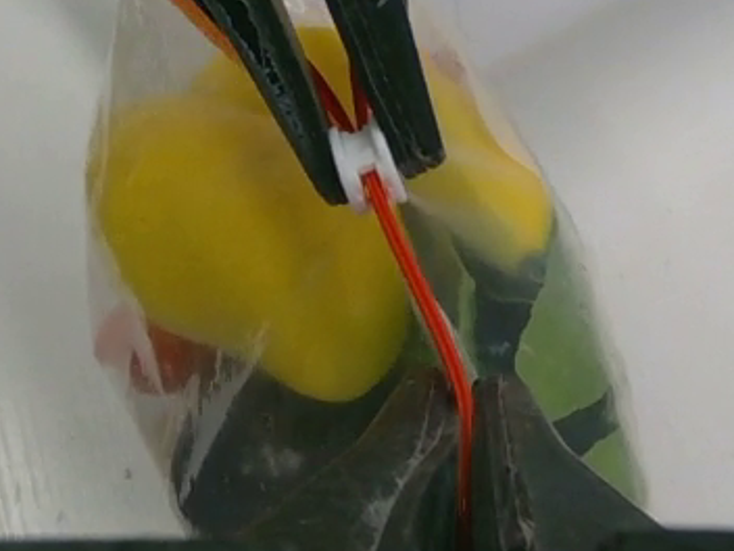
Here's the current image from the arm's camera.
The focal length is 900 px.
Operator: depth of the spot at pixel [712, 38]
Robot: 0.504 m
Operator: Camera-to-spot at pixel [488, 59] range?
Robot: 0.468 m
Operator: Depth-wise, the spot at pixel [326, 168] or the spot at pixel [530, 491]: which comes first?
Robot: the spot at pixel [530, 491]
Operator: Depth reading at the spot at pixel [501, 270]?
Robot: 0.184 m
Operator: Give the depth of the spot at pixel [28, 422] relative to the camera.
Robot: 0.386 m
